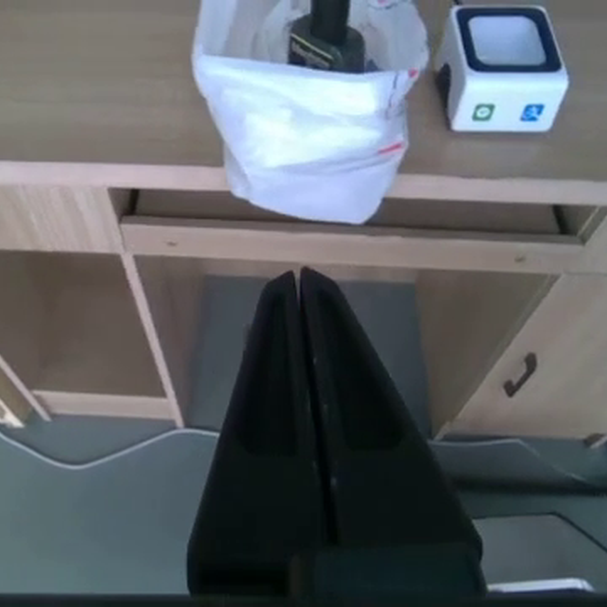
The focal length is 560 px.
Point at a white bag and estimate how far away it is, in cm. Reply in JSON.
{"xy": [312, 125], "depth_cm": 43.0}
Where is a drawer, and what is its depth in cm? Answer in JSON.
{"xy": [37, 218], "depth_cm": 61.4}
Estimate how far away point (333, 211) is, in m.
0.48
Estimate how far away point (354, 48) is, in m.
0.46
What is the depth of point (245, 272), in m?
1.36
